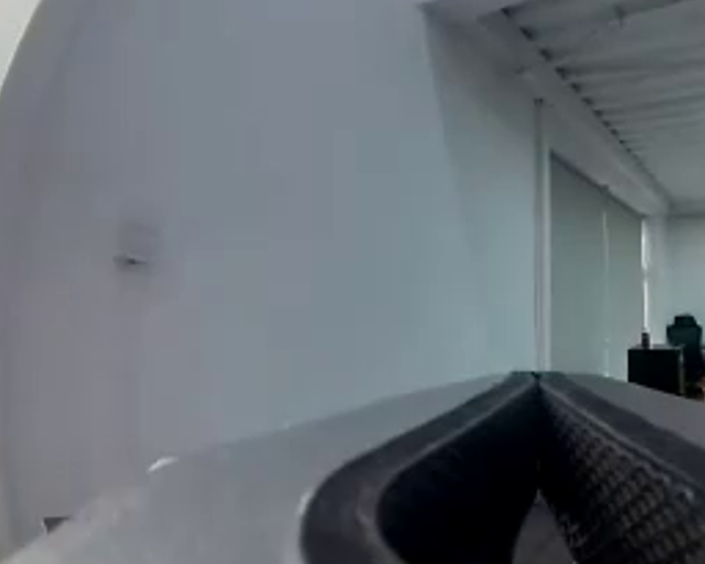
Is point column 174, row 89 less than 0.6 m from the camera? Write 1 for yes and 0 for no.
0
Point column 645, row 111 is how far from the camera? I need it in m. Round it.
2.4 m
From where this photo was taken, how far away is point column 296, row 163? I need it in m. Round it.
1.2 m
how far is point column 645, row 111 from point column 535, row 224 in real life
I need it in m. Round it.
1.5 m
